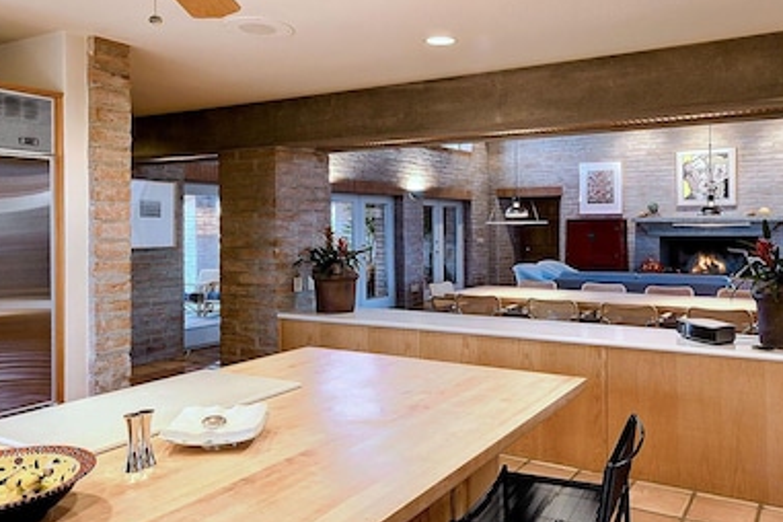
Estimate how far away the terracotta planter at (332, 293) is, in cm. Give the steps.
Opposite edges: (314, 293), (356, 293)
True size ≈ 30.4 cm
Size in pixels = 356 - 314 = 42 px
Focal length ≈ 650 px
Distance from the camera = focal length * true size / size in pixels = 650 * 30.4 / 42 = 470.5 cm
